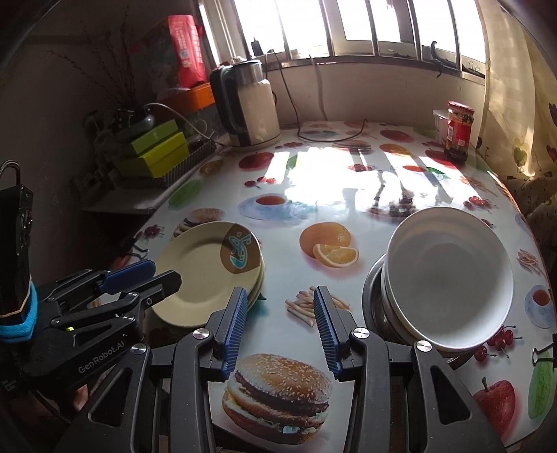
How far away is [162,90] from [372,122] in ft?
2.290

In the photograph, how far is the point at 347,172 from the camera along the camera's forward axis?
1.201ft

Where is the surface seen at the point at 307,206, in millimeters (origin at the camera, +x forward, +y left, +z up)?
(320, -45, 47)

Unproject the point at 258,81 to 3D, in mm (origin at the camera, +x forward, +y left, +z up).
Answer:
(425, 47, 381)

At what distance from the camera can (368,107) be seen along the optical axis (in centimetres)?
54.2

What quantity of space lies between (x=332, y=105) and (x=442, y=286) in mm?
645

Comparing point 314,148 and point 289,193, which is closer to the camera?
point 289,193

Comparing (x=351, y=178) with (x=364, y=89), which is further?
(x=364, y=89)

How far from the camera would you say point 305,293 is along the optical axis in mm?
221

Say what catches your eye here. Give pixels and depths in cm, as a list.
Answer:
- white bowl (449,282): 13.5 cm
- plate (205,275): 23.8 cm
- metal bowl (373,300): 15.9 cm

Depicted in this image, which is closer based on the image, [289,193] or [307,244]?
[307,244]

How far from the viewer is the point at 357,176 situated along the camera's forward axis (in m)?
0.352

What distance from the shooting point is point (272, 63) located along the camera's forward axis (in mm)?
535

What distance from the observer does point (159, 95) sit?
1.709 feet

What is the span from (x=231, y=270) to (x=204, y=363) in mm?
172

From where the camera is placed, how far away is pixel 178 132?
1.728 feet

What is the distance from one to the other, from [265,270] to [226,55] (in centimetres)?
85.3

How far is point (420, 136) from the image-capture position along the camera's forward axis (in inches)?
17.81
